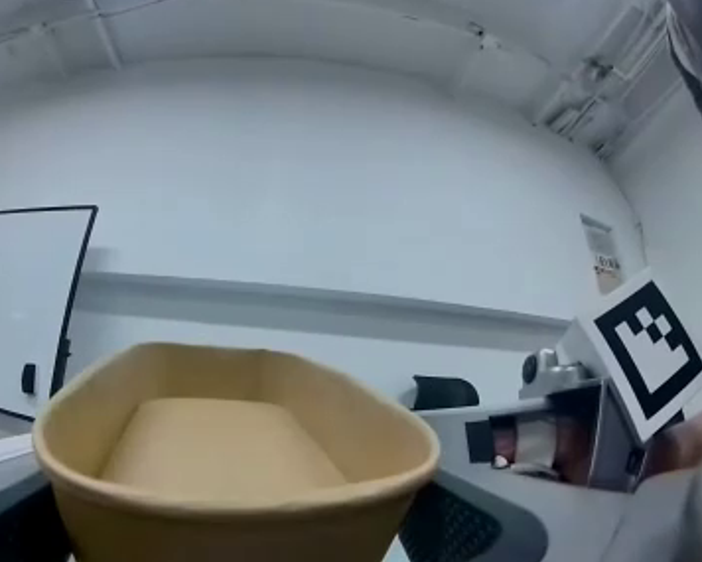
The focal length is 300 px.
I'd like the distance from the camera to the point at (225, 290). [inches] Roughly 49.1 inches.
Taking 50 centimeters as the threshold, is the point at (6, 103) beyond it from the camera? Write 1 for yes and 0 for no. 1
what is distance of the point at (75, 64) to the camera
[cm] It's roughly 131.2 centimeters from the lens.
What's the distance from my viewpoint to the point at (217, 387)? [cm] Roughly 13.2 centimeters.
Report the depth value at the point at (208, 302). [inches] That's 47.7 inches.
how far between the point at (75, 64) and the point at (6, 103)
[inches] Estimated: 26.2 inches.
